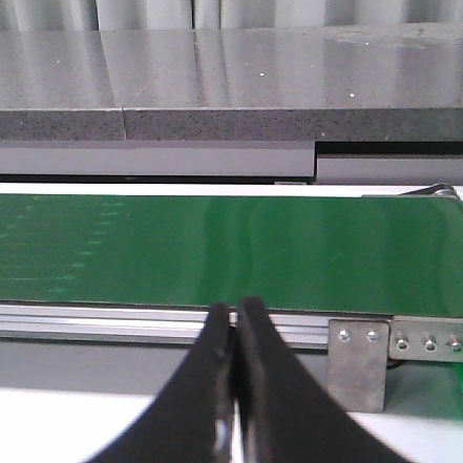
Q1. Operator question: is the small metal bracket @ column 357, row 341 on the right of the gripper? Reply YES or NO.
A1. YES

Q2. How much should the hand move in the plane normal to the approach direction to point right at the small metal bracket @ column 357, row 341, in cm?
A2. right: 6.8 centimetres and down: 10.7 centimetres

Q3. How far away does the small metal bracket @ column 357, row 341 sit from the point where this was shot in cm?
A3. 29.2 centimetres

